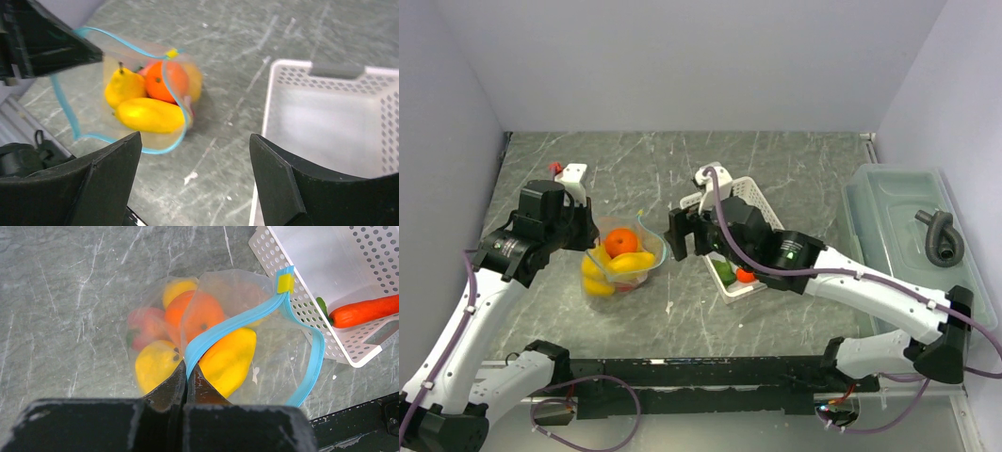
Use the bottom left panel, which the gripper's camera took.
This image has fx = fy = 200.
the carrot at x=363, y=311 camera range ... 14.3 in
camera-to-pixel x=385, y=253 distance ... 14.3 in
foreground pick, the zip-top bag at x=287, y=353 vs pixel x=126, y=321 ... pixel x=126, y=321
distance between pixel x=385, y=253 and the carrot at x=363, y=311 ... 4.4 in
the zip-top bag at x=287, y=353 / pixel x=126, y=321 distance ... 12.1 in
